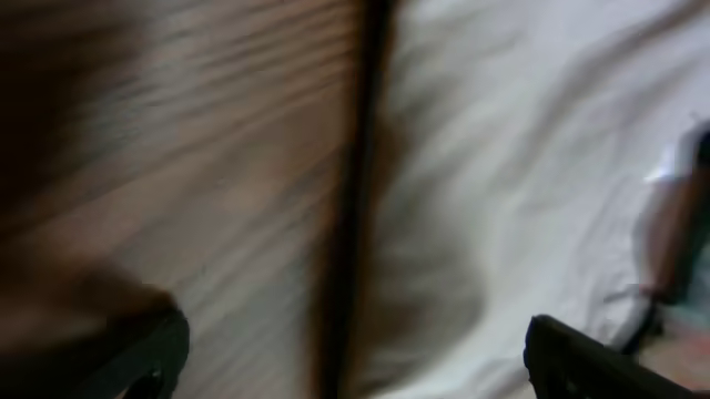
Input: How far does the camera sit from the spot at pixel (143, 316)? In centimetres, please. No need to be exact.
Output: 9 cm, roughly.
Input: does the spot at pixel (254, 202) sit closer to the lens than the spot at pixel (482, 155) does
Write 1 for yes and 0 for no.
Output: 1
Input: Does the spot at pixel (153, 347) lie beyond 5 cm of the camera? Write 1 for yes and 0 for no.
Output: 1
